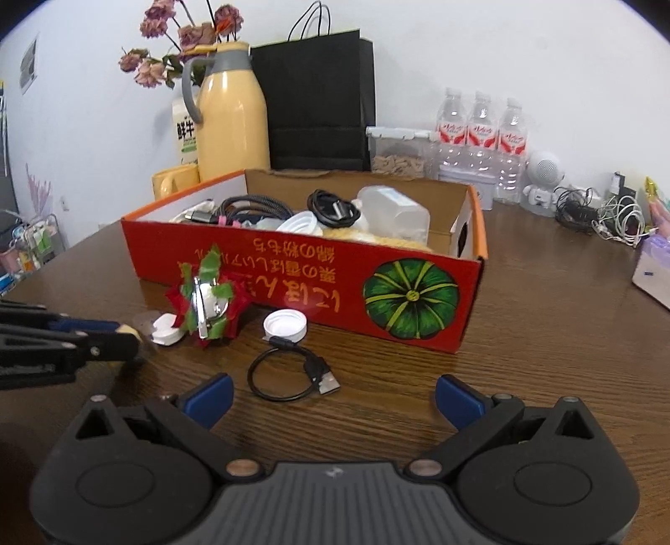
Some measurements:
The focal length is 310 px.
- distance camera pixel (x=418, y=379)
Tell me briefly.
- About 7 inches from the camera.
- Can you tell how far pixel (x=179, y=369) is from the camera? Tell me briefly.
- Close to 7 inches.
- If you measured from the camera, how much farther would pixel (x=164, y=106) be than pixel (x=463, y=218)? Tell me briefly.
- 16 inches farther.
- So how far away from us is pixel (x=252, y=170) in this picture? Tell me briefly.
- Maybe 17 inches.
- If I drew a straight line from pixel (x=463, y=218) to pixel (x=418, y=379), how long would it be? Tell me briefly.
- My estimate is 8 inches.
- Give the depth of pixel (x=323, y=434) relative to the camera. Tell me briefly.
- Somewhere near 6 inches.
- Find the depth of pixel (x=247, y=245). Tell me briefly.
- 8 inches or so.
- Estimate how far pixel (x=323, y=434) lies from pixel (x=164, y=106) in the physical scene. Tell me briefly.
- I get 39 inches.
